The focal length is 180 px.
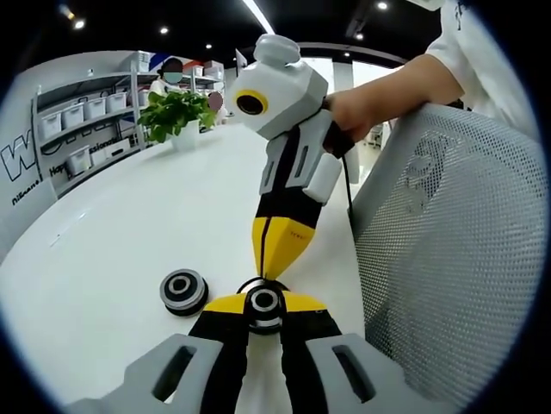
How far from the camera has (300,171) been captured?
12.6cm

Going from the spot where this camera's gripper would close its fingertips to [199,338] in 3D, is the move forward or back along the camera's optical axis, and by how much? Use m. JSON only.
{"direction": "back", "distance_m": 0.062}

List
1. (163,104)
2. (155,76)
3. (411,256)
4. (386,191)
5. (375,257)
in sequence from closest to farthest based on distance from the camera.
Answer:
(411,256) → (375,257) → (386,191) → (163,104) → (155,76)

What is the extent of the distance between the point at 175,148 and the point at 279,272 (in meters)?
0.80

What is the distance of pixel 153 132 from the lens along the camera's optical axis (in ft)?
2.01

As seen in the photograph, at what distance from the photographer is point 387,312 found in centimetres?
11.8

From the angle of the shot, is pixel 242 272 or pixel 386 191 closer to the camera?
pixel 242 272

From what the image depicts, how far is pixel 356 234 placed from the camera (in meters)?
0.22

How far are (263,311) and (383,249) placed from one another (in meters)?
0.14

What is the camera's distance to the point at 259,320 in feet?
0.36

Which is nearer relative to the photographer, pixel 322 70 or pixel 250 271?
pixel 250 271

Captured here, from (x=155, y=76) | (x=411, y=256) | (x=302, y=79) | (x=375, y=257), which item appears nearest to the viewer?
(x=302, y=79)

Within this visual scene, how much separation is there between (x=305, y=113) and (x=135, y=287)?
230 mm

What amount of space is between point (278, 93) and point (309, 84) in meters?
0.03

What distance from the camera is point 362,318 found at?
0.11m

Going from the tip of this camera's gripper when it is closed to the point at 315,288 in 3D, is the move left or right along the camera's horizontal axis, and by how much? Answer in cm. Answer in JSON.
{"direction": "right", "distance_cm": 3.4}

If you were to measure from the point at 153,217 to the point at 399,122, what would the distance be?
0.39 m

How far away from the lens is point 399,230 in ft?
0.51

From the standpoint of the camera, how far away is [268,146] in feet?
0.61

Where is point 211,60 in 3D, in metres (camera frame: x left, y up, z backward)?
(1.474, 3.638, -3.143)

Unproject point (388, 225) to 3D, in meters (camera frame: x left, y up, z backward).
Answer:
(-0.131, -0.017, -0.174)

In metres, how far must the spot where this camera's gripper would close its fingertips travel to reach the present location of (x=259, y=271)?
0.02

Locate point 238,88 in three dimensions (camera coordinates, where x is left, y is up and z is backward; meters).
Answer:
(0.026, 0.094, -0.117)

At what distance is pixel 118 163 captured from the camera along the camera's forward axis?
0.79 meters

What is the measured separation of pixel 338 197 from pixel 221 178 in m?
0.24

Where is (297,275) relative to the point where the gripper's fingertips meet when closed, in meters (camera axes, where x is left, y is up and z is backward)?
(-0.020, -0.001, -0.044)
